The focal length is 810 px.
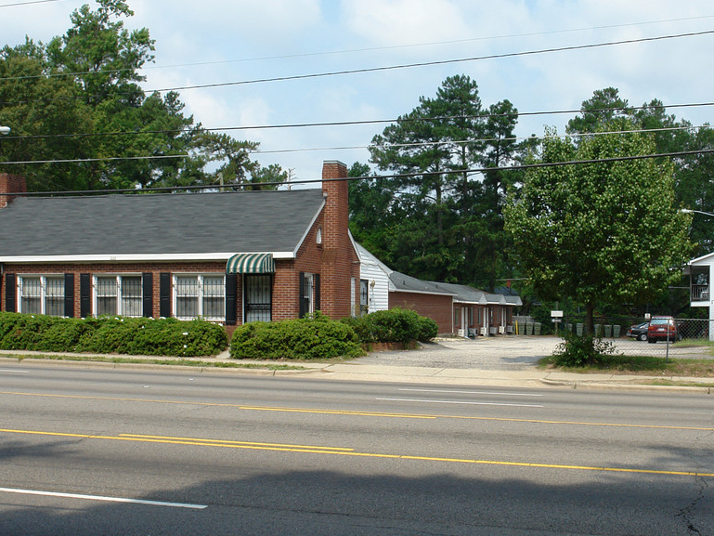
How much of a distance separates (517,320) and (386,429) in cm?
5863

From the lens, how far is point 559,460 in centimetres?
946

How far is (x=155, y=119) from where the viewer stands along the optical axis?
221 ft

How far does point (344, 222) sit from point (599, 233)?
11.5m

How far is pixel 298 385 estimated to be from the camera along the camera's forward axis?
18.5 m

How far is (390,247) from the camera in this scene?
75.0 m

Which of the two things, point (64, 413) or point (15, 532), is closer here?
point (15, 532)

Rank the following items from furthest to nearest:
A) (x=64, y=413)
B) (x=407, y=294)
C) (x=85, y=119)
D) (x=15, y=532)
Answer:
(x=85, y=119), (x=407, y=294), (x=64, y=413), (x=15, y=532)

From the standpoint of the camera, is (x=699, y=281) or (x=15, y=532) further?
(x=699, y=281)

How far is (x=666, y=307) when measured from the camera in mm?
73079

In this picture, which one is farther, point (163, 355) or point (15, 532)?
point (163, 355)

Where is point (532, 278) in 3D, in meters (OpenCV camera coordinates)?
(4.85, 0.28, 22.21)

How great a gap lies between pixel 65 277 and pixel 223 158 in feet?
123

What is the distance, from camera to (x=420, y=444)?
10525mm

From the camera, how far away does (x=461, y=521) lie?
683 cm

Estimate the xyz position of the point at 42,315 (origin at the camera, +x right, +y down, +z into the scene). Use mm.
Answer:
(-10534, 1588, 27964)

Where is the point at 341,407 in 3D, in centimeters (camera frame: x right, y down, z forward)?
(-27, 244, 1432)

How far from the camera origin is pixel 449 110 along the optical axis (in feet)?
233

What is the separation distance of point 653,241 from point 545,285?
3056 mm

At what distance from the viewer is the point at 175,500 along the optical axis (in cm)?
755

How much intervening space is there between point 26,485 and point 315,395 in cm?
863

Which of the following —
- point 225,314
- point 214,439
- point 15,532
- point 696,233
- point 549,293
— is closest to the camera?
point 15,532

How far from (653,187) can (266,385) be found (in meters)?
11.2
